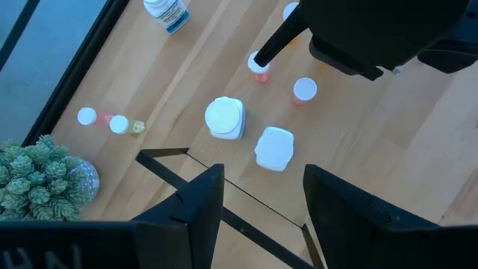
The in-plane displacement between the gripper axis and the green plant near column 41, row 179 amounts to 272 mm to the left and 104 mm down.
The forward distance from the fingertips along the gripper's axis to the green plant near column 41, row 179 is 177 mm.
